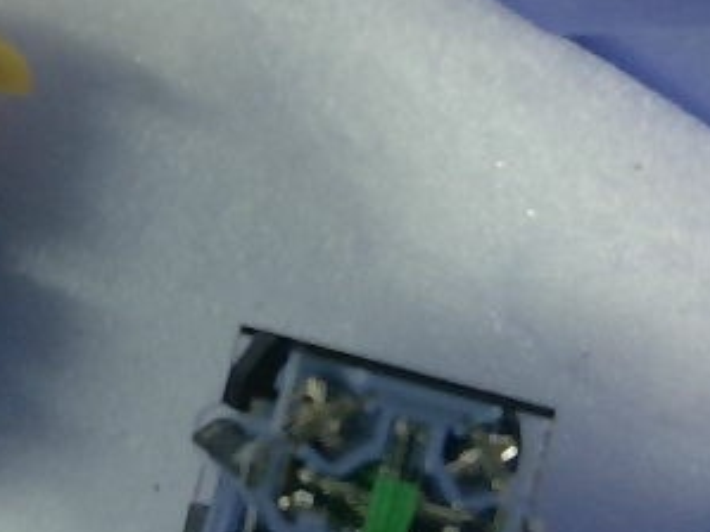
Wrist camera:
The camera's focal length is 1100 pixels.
Under 5 in from the camera, pixel <687, 471>?
Nope
Estimate depth: pixel <153, 195>. Round it. Tell me briefly.
From where the picture was taken, pixel <153, 195> is about 7 in away.
What distance is pixel <601, 241> from the camera at? Round it. Tell me briefly.
The z-distance from the camera to pixel <601, 241> is 8 in.
Can you tell if pixel <110, 378> is more than 3 in away from the camera?
Yep
How far back from the lens is pixel <511, 112>? Round it. Tell me briefly.
The camera sees pixel <511, 112> at a depth of 8 in.
Find the depth of pixel <369, 174>. Round it. Tell me briefly.
Pixel <369, 174> has a depth from the camera of 7 in.
I need the actual distance from pixel <563, 464> to pixel <110, 378>, not the on-screen one. Round it. Tell me briefly.
The segment joining pixel <563, 464> and pixel <110, 378> has a length of 3 in.
